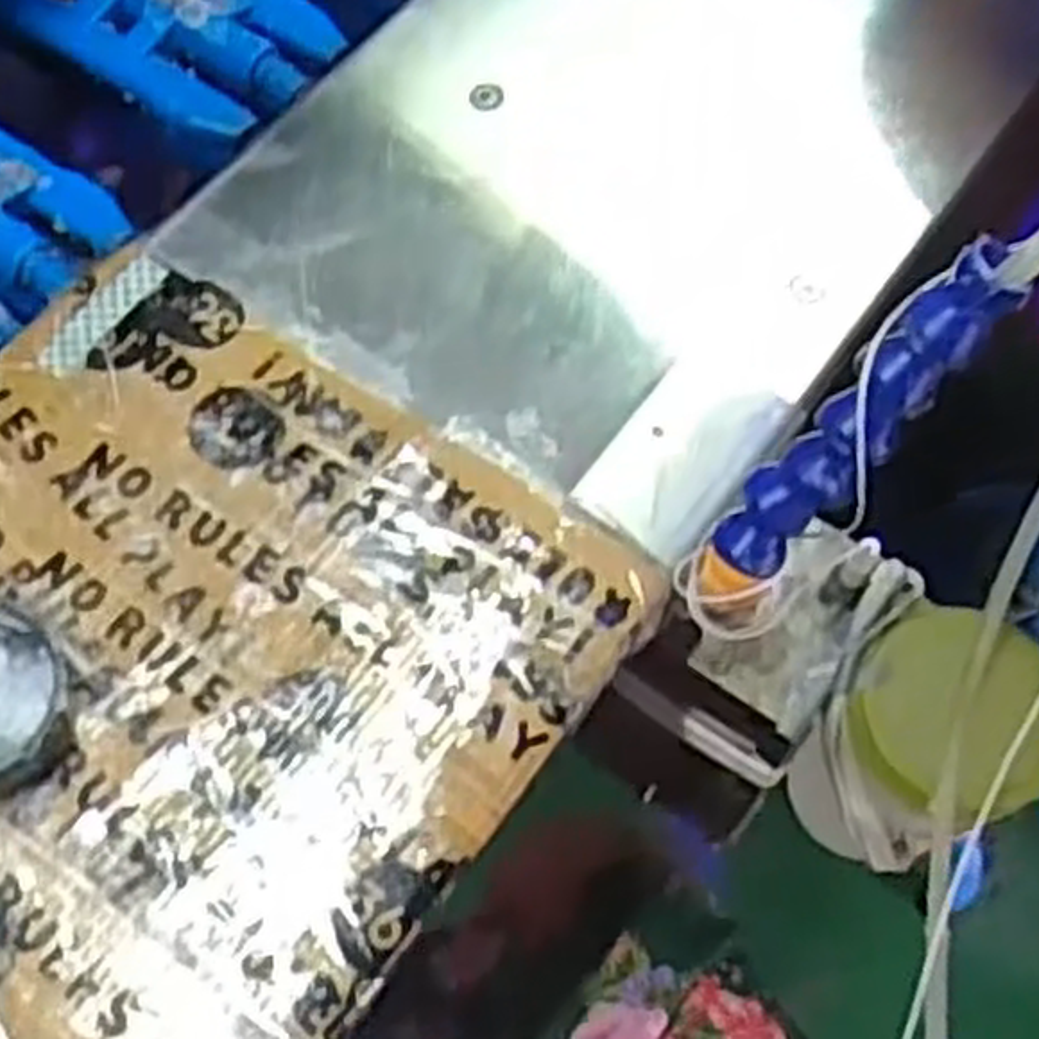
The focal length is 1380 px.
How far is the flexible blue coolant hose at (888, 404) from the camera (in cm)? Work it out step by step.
Endpoints: (1010, 248), (707, 582)
Physical size ≈ 13.6 cm
Size in the image = √((1010 − 707)² + (582 − 248)²) = 451 px
Depth = focal length × physical size ÷ size in the image = 1380 × 13.6 ÷ 451 = 41.6 cm
